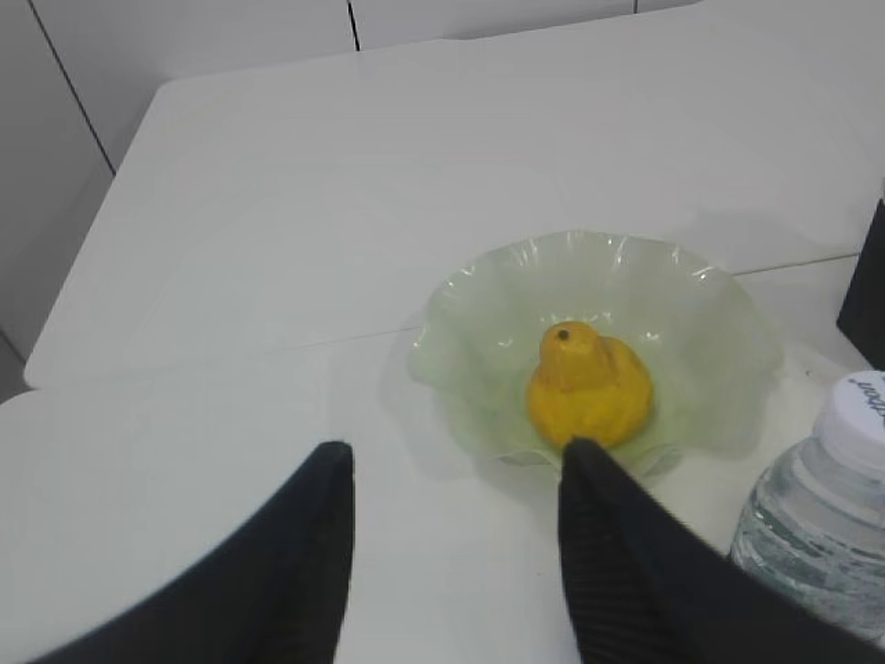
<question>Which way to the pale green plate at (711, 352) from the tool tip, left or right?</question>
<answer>Right, I think.</answer>
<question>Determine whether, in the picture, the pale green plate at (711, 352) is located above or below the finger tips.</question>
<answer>In the picture, the pale green plate at (711, 352) is above the finger tips.</answer>
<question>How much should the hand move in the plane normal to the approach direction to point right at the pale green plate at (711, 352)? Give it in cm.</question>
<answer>Shift 17 centimetres to the right and 11 centimetres down.</answer>
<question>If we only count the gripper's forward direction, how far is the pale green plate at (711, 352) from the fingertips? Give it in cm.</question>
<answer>The pale green plate at (711, 352): 30 centimetres.</answer>
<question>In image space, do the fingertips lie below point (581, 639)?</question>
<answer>No.</answer>
